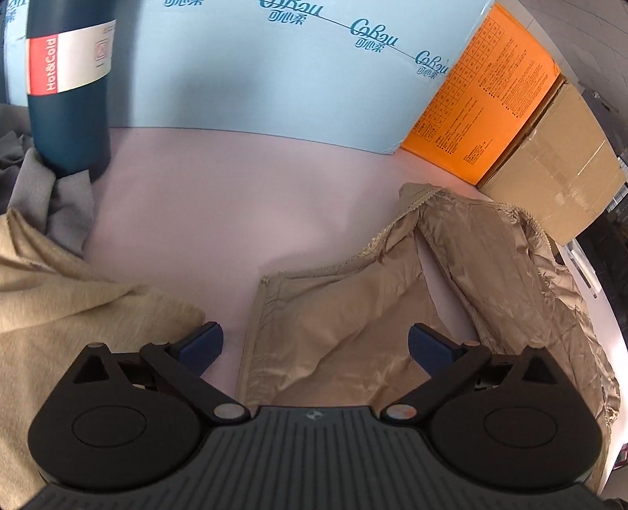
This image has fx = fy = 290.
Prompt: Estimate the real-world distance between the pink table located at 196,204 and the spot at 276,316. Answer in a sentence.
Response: A straight line from the pink table located at 196,204 to the spot at 276,316 would be 10.4 cm long.

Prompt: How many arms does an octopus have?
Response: An octopus has eight arms.

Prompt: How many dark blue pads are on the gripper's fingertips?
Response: Two

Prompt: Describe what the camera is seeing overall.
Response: A pale pinkish surface holds a shiny brown quilted garment in the middle and right, with beige and grey fabric on the left. Behind them are a dark blue bottle, a light blue printed panel and an orange and brown cardboard box. The black gripper with two dark blue fingertips fills the bottom edge.

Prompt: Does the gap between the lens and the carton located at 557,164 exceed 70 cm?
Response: No.

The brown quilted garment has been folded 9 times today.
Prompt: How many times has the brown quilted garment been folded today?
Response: It has been folded 9 times today.

